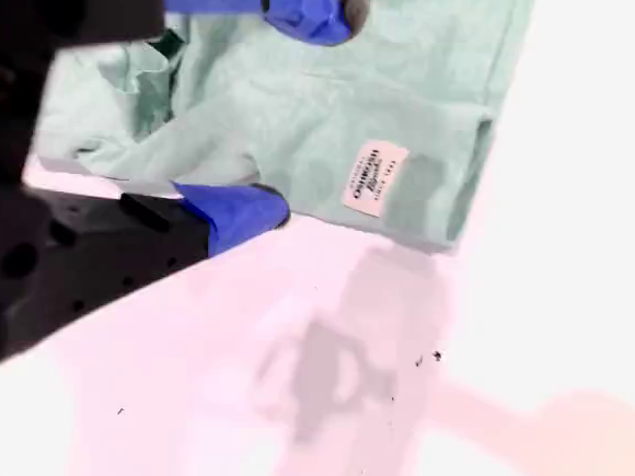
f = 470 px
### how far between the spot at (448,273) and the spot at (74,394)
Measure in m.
0.241 m

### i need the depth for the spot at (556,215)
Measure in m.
0.133 m

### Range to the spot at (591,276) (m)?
0.128 m

